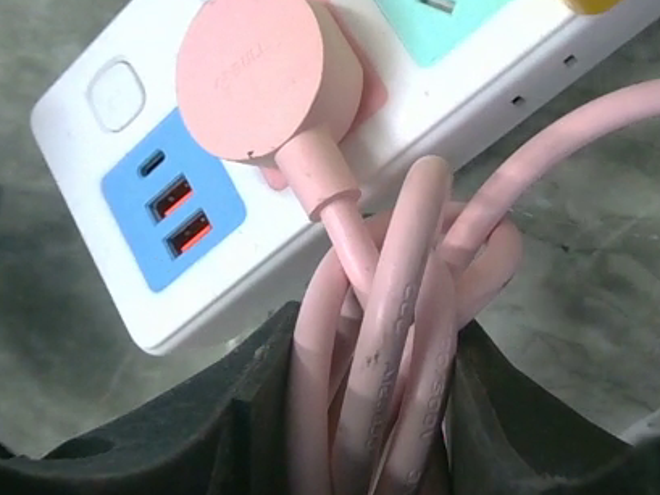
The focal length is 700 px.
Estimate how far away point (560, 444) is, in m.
0.075
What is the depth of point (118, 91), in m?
0.170
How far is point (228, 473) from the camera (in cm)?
8.4
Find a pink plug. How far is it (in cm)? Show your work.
Location: (268, 68)
Edges: (188, 29), (346, 130)
Span in the image = √((346 - 188)² + (130 - 29)²) = 188 px
Real span ≈ 3.7 cm
Depth = focal length · real span / span in the image = 700 · 3.7 / 188 = 13.8 cm
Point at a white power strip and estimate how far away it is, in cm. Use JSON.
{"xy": [187, 291], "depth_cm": 16.3}
